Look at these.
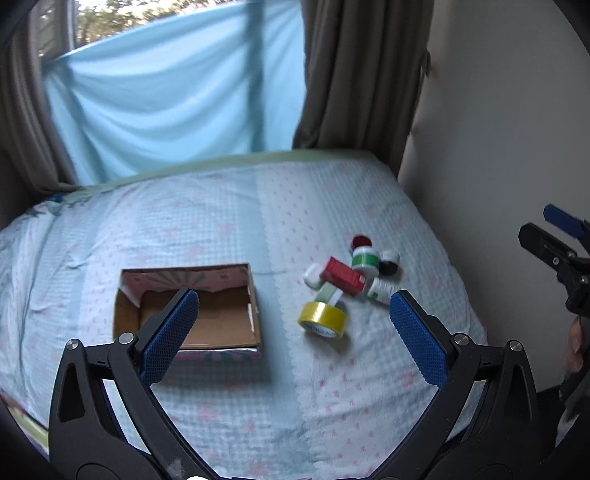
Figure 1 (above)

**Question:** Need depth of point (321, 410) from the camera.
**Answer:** Approximately 33.9 cm

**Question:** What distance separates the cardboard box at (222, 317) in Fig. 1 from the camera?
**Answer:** Approximately 46.2 cm

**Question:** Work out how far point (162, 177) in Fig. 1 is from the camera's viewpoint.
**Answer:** Approximately 74.0 cm

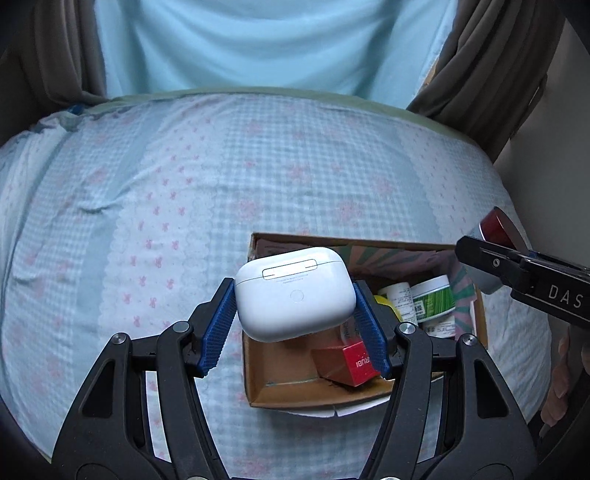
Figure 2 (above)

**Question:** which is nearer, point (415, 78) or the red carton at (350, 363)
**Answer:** The red carton at (350, 363)

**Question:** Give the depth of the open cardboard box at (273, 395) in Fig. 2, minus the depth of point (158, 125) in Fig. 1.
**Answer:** -65.8 cm

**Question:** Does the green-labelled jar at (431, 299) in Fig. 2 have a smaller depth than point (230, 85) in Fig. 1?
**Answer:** Yes

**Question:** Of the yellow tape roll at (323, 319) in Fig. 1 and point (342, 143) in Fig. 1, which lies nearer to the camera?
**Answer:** The yellow tape roll at (323, 319) in Fig. 1

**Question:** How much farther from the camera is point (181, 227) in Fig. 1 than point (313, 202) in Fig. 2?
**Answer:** 23.5 cm

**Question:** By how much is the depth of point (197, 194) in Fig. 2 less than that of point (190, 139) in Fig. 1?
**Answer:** 58.4 cm

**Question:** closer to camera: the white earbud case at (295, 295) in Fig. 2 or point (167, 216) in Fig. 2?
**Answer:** The white earbud case at (295, 295) in Fig. 2

